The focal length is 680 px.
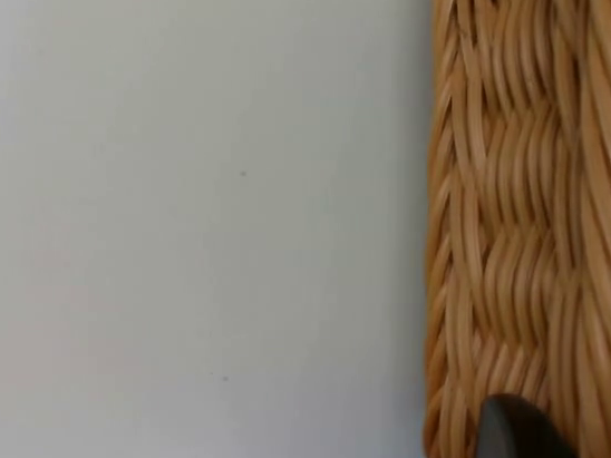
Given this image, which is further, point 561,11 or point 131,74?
point 131,74

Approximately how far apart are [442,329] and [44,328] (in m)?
0.103

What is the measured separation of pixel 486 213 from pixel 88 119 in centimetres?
10.9

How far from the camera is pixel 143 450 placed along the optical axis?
0.622 feet

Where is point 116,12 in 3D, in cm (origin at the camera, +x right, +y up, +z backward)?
(-5.2, 5.9, -19.0)

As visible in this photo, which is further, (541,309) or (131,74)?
(131,74)

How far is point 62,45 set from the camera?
18.3cm

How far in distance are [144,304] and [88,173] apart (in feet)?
0.128

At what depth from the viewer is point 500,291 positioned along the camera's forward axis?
0.426 feet

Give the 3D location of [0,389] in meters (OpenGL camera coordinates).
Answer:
(-0.077, -0.040, -0.173)

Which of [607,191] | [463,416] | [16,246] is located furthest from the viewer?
[16,246]

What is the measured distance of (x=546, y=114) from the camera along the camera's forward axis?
0.423ft

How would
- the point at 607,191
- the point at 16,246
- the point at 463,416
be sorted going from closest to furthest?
the point at 607,191 < the point at 463,416 < the point at 16,246

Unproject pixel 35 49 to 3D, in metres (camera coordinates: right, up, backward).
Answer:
(-0.070, 0.046, -0.179)

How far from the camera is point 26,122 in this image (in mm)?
178

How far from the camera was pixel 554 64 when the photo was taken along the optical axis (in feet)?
0.410

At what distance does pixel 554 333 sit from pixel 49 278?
127mm

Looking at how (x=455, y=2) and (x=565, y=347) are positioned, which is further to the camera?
(x=455, y=2)

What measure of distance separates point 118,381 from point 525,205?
118 millimetres

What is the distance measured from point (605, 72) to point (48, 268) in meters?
0.139

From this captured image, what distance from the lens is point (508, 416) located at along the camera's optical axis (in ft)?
0.345

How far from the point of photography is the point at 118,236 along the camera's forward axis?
0.618 feet

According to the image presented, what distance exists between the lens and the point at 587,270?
109 millimetres
